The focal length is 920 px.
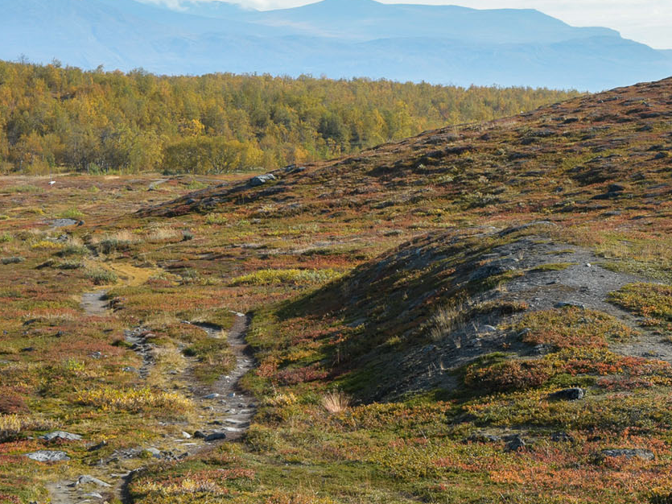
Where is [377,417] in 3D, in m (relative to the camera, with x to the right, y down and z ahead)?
(1.23, 4.97, 28.18)

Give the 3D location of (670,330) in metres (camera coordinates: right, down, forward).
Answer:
(11.27, 2.61, 31.72)

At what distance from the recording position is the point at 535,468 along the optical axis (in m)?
21.8

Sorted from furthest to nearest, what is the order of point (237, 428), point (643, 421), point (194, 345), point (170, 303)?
point (170, 303)
point (194, 345)
point (237, 428)
point (643, 421)

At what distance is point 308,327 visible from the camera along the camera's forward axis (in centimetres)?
4499

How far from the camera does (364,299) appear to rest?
1819 inches

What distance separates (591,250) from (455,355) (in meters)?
12.0

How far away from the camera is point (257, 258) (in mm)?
74879

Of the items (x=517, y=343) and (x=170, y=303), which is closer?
(x=517, y=343)

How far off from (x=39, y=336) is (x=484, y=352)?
24.3m

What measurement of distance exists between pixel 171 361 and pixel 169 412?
9159 mm

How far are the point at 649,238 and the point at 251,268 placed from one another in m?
32.4

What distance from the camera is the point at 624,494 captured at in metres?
19.8

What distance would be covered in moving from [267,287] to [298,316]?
42.9 ft

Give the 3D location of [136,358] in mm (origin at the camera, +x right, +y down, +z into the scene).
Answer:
(-8748, 4632, 40119)

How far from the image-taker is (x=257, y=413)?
30.9m

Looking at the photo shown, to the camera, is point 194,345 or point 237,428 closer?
point 237,428

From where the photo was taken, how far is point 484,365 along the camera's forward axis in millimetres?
29608

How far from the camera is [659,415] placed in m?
24.3

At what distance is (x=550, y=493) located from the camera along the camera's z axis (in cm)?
2008

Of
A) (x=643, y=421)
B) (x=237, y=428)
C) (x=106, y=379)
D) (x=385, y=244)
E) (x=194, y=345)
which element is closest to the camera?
(x=643, y=421)

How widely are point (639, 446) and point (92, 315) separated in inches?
1477

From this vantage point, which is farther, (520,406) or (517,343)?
(517,343)
